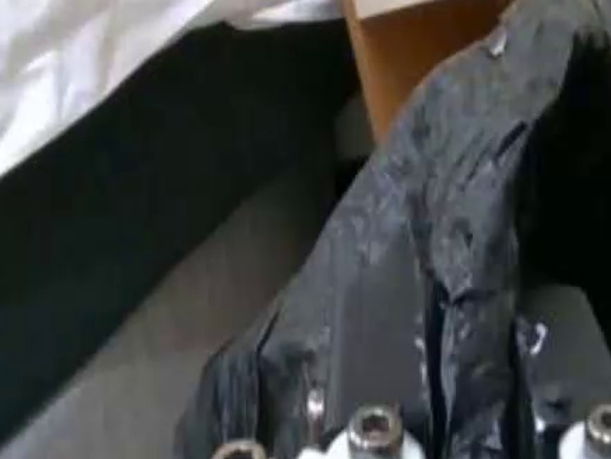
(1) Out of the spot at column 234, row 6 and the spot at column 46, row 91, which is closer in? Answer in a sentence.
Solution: In the comparison between the spot at column 234, row 6 and the spot at column 46, row 91, the closer to the camera is the spot at column 46, row 91.
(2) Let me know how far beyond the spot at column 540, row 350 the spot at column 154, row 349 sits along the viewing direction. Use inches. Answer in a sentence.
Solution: The additional distance from the camera to the spot at column 154, row 349, beyond the spot at column 540, row 350, is 20.5 inches.
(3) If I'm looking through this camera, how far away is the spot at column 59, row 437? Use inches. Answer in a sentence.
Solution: The depth of the spot at column 59, row 437 is 20.6 inches.
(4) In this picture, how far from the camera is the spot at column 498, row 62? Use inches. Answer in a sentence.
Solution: The spot at column 498, row 62 sits 5.4 inches from the camera.
